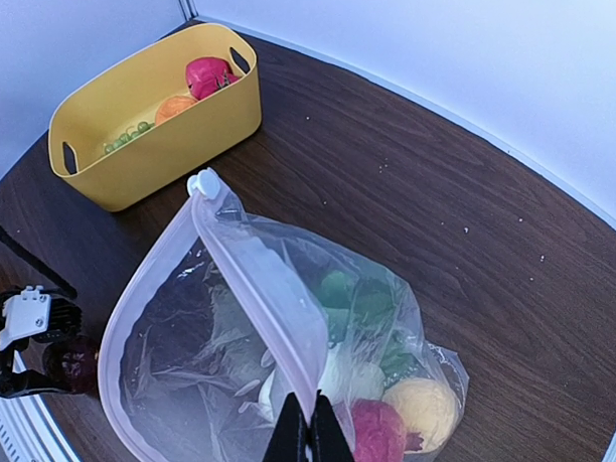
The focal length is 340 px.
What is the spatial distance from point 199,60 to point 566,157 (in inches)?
22.99

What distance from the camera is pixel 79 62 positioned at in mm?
584

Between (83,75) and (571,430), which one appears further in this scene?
(83,75)

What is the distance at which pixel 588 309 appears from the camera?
1.073 feet

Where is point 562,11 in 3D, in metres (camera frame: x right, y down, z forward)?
(0.294, -0.253, 0.260)

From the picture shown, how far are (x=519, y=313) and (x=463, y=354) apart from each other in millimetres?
89

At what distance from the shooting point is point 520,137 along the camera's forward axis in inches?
17.01

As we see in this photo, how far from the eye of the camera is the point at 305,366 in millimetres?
64

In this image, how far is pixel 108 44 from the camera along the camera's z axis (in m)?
0.619

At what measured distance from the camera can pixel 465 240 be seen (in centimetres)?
38.8

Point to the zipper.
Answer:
(254,281)

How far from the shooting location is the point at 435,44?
422mm

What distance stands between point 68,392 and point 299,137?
0.451 meters

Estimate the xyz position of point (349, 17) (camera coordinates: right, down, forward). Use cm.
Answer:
(6.9, -35.0, 48.2)

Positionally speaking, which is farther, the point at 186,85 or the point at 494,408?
the point at 186,85

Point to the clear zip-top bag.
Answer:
(213,371)

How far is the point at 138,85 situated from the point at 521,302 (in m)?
0.644

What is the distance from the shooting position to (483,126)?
468 mm
